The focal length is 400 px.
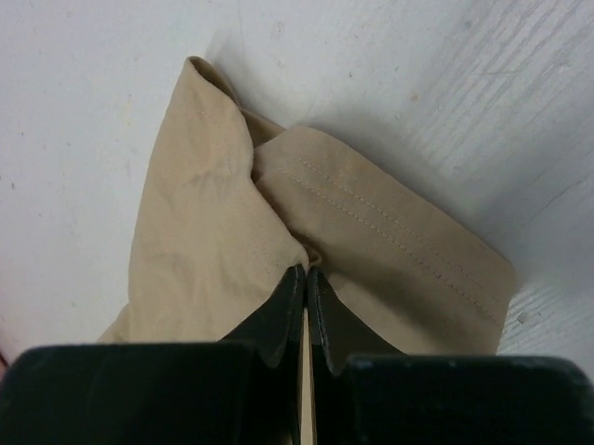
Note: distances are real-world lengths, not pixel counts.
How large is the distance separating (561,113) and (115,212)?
0.887ft

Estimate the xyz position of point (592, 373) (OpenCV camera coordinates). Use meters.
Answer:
(0.103, 0.053, 0.133)

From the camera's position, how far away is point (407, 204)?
14.3cm

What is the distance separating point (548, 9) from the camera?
113 millimetres

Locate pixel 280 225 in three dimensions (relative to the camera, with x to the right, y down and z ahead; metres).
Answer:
(-0.006, 0.001, 0.154)

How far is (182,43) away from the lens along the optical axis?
200 millimetres

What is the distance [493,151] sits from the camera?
0.433ft

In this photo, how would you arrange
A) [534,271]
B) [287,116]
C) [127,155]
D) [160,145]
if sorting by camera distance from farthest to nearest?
1. [127,155]
2. [160,145]
3. [287,116]
4. [534,271]

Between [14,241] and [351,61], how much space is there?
42.7cm

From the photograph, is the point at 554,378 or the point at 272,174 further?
the point at 272,174

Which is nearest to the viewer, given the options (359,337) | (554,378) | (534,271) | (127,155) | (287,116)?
(554,378)

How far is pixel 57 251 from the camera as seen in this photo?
0.367m

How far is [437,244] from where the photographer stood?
140 millimetres

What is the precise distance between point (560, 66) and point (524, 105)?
14 millimetres

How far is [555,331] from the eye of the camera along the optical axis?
0.137 metres

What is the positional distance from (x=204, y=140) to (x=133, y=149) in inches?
3.37

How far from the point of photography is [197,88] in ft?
0.598

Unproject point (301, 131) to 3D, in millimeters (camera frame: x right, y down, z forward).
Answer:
(2, -35, 155)

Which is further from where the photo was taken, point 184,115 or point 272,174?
point 184,115

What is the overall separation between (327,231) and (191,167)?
0.088 meters

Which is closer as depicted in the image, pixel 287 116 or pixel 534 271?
pixel 534 271

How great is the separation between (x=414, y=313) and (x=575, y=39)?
3.87 inches

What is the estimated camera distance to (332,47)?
15.5 cm
